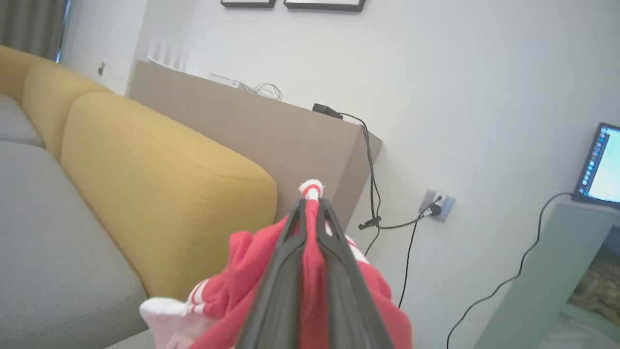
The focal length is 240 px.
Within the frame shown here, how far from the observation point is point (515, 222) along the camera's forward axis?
0.663m

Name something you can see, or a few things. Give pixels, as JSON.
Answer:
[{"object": "garment", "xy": [314, 271]}]

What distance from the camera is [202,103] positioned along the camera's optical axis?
1.068m

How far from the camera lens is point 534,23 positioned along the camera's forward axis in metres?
0.652

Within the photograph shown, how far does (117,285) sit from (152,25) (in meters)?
1.577

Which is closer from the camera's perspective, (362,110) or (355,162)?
(355,162)

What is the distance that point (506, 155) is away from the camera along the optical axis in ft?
2.232

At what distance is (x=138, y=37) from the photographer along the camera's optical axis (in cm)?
137.0

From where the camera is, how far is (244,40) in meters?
1.251

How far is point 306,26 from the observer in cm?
105.2

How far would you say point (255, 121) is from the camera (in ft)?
2.941

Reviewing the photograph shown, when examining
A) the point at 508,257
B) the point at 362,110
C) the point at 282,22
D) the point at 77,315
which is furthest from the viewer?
the point at 282,22

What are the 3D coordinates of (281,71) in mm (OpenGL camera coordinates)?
(-136, 539, -1120)

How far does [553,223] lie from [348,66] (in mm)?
833

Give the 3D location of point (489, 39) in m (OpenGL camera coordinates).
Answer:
(0.561, 0.456, -0.710)

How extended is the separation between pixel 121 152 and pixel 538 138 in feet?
4.113

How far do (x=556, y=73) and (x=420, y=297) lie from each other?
0.781 meters

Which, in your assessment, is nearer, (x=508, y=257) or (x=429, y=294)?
(x=508, y=257)
